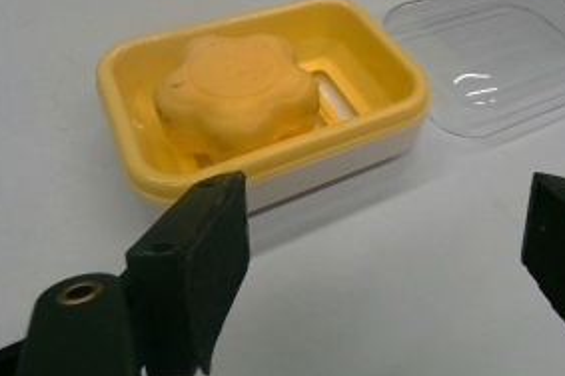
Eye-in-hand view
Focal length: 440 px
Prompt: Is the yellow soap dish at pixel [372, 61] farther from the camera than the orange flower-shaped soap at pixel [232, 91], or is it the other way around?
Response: The yellow soap dish

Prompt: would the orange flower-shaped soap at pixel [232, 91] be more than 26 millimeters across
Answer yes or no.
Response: Yes

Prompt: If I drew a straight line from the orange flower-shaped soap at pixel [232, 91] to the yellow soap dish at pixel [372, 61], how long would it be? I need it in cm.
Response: 8.1 centimeters

